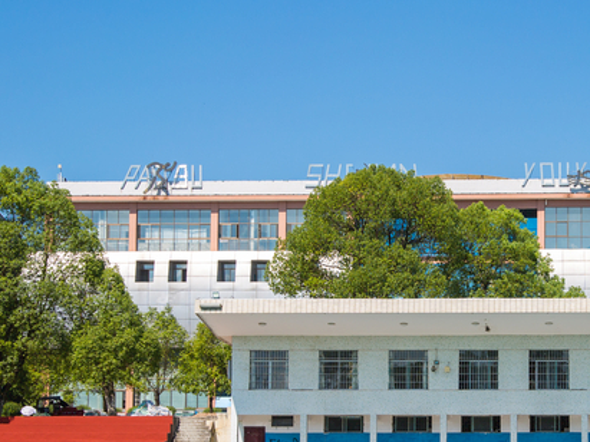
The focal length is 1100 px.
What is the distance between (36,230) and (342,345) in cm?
1981

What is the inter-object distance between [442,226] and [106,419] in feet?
66.2

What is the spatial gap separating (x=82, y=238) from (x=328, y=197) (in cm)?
1330

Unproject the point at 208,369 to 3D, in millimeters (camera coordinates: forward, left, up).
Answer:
(76244, 5831, -10215)

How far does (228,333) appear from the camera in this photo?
1905 inches

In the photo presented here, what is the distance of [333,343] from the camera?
4779cm

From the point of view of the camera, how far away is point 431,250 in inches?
2371

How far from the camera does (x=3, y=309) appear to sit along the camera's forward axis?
5633 centimetres

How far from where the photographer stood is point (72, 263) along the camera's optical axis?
198 feet

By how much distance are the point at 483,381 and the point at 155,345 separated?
95.6 ft

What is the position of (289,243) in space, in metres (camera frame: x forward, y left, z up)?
(60.40, 0.26, -1.24)

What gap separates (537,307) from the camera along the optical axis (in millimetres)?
43926

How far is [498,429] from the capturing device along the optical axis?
46.8m

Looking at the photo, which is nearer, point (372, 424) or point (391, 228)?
point (372, 424)

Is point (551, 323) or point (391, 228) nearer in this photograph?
point (551, 323)

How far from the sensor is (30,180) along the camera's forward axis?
60.4 meters

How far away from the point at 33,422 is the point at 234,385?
10145 mm

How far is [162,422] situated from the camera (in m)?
51.8

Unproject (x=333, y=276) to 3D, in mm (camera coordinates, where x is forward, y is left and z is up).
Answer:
(59702, -2116, -2998)

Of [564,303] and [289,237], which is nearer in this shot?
[564,303]

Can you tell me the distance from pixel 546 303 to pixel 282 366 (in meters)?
12.0
